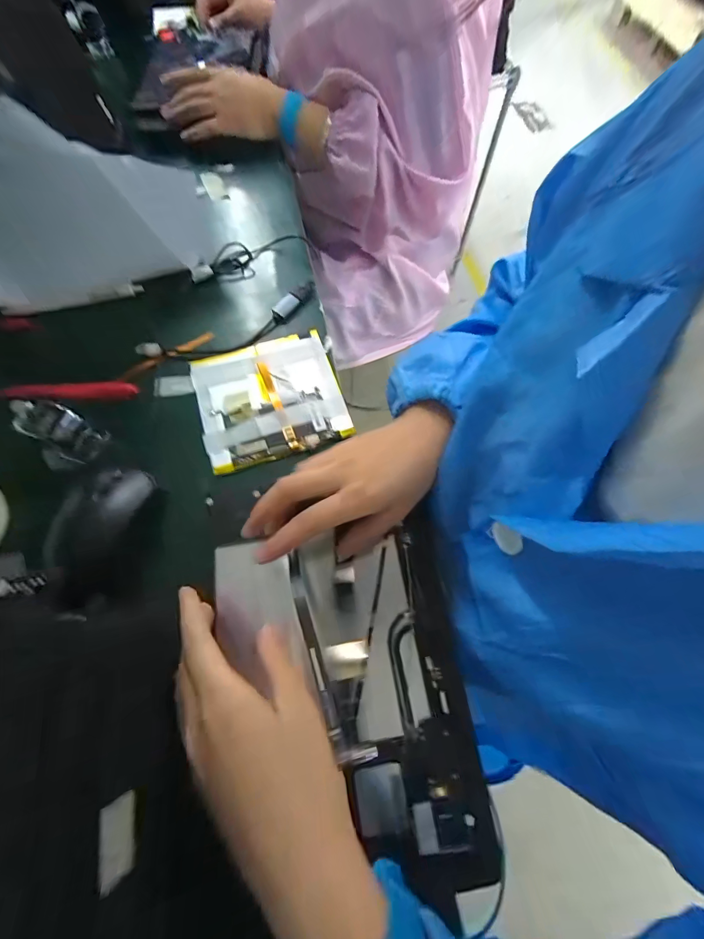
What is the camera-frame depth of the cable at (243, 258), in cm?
41.6
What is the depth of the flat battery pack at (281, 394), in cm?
34.2
